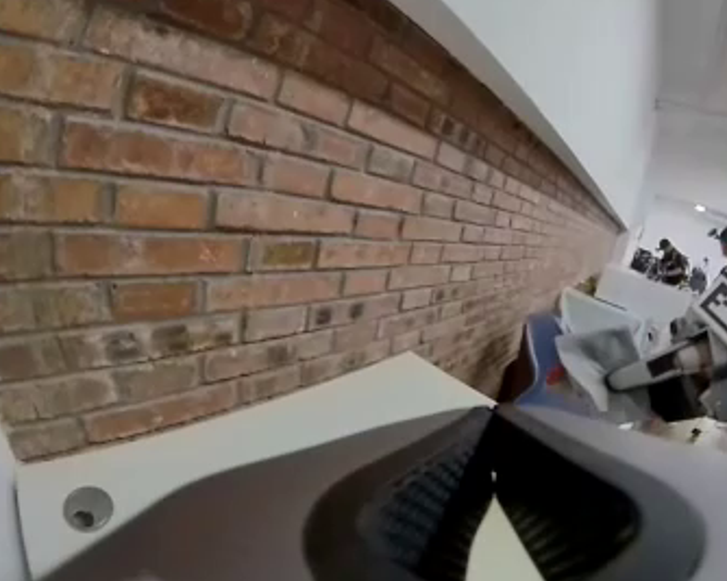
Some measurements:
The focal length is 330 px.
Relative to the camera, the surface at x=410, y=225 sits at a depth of 70 cm.
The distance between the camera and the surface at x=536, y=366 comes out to 111 cm.
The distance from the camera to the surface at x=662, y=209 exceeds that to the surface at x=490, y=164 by 257 cm.
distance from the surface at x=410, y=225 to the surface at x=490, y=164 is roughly 34 cm
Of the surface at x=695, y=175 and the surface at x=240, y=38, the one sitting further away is the surface at x=695, y=175.
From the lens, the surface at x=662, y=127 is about 287 cm away.
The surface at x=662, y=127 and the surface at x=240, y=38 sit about 521 cm from each other.
